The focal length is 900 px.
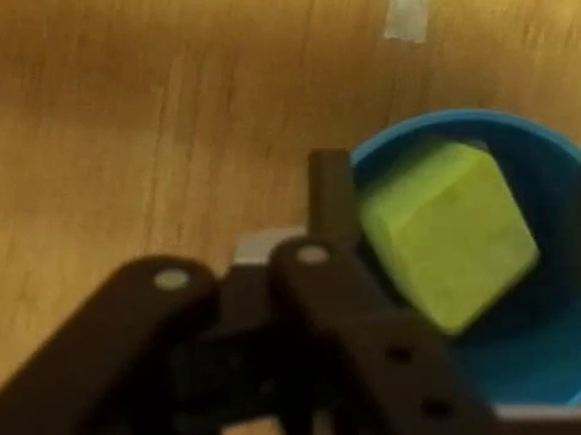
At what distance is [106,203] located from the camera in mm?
297

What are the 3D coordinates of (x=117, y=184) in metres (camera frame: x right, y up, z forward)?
(-0.056, 0.011, 0.296)

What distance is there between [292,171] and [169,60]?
0.174 ft

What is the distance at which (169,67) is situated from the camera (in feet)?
0.941

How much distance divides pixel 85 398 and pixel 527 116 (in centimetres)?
20.9

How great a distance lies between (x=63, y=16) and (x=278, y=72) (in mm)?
71

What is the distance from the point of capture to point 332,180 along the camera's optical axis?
14.8cm

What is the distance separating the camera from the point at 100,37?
0.288 meters

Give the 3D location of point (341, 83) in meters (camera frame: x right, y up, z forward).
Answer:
(0.016, 0.042, 0.281)

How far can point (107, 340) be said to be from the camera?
10.5 cm

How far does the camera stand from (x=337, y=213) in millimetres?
138

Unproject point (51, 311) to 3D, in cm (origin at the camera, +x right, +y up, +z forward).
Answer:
(-7.9, -3.1, 30.6)

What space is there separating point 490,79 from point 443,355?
0.635 feet

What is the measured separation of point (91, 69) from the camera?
290 millimetres

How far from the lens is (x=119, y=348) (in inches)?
4.11

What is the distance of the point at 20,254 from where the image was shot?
304mm
